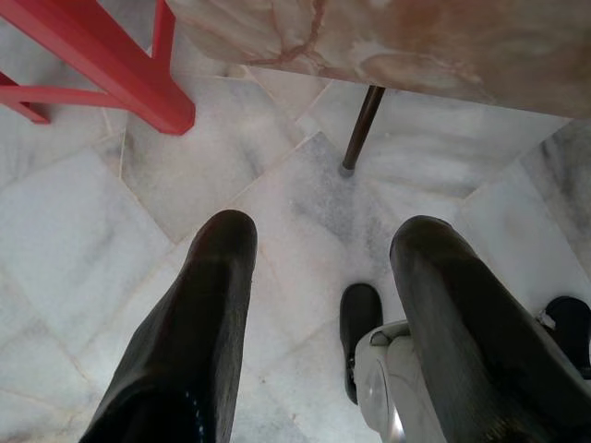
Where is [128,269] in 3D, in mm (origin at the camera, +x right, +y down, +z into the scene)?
(-317, 89, 690)

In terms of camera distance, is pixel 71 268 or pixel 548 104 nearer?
pixel 548 104

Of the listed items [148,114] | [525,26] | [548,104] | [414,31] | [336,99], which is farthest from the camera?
[336,99]

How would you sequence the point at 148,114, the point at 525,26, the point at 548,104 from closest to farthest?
the point at 525,26
the point at 548,104
the point at 148,114

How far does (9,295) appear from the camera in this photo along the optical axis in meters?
0.716

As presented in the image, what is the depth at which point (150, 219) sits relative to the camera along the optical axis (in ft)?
2.266

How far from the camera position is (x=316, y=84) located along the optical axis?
2.212 ft

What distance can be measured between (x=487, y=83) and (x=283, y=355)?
0.517m

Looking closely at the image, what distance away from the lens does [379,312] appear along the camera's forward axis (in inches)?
24.57

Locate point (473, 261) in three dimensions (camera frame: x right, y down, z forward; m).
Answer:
(0.036, 0.008, 0.078)

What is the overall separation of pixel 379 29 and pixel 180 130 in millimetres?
468

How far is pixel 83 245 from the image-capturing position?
0.703 metres

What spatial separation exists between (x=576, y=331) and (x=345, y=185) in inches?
17.47

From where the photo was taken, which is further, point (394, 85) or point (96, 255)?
point (96, 255)

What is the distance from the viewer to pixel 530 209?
63.6 centimetres

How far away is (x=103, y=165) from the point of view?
70.7 centimetres

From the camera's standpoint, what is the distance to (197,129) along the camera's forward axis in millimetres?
692

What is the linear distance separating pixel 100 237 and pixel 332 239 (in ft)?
1.432

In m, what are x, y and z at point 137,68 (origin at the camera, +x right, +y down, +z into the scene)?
(-0.232, -0.219, 0.528)

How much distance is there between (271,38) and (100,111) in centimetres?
50.8

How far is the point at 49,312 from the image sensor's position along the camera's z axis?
704 mm

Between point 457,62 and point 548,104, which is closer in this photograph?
point 457,62

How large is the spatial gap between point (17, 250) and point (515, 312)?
880mm
